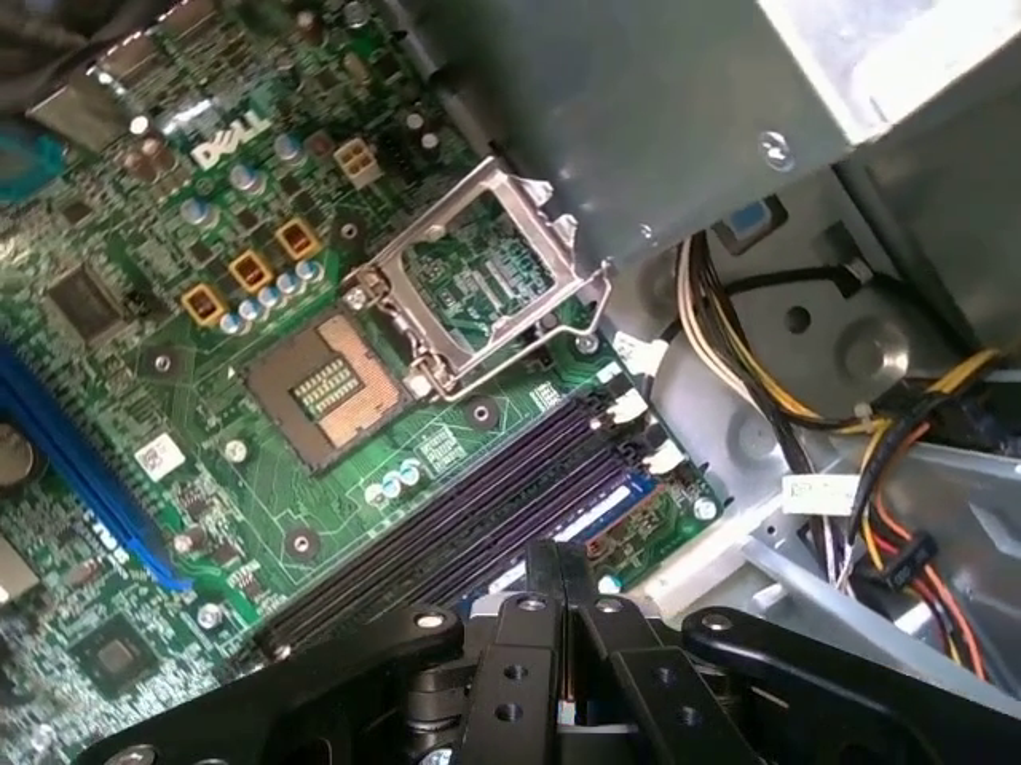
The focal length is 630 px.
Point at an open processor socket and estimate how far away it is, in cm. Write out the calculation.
Position in the image: (327, 384)
Opposite edges: (288, 339), (363, 440)
Size in pixels = sqrt((363 - 288)^2 + (440 - 339)^2) = 126 px
Physical size: about 4.1 cm
Distance = focal length * physical size / size in pixels = 630 * 4.1 / 126 = 20.5 cm
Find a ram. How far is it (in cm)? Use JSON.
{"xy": [614, 507], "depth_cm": 19.3}
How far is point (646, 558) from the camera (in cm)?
22.3
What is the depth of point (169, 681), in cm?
21.2
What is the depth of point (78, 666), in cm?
20.8
